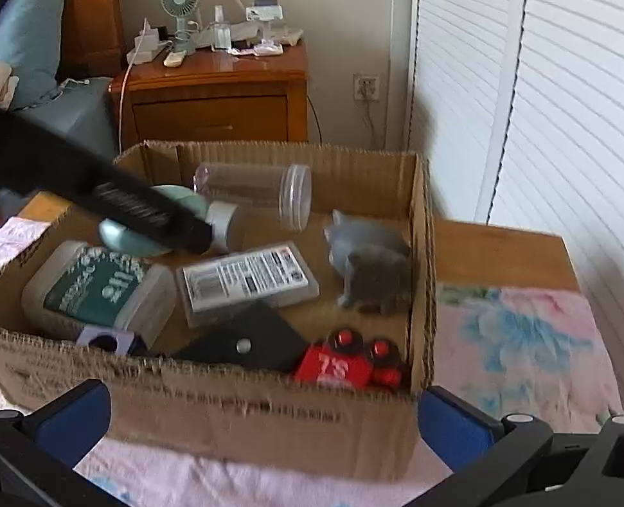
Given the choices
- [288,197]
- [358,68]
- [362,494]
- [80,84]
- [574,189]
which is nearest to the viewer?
[362,494]

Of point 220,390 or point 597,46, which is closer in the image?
point 220,390

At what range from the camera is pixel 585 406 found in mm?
257

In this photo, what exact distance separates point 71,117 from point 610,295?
1022 mm

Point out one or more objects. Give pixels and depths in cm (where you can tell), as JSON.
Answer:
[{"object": "box", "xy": [218, 414], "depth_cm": 20.6}, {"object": "blue case", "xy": [128, 234]}, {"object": "pink cloth", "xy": [508, 344], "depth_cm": 30.3}, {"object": "black pouch", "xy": [250, 344], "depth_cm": 26.0}, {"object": "white tub", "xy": [103, 292], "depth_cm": 26.3}]

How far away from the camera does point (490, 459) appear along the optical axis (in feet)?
0.242

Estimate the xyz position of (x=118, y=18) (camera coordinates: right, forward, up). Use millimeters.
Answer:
(-509, 1119, 649)

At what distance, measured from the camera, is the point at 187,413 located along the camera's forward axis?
21.1 centimetres

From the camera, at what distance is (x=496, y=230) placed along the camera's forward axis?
416mm

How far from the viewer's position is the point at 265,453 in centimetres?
22.1

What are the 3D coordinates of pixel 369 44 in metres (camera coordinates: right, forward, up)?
(0.186, 1.365, 0.639)

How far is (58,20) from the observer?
1005 mm

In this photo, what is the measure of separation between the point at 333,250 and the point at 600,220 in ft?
1.099

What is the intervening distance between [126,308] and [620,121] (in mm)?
477

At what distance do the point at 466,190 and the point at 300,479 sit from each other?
33.21 inches

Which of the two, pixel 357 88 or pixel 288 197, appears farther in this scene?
pixel 357 88

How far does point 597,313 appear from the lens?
461 mm

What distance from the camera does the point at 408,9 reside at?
1.275 meters
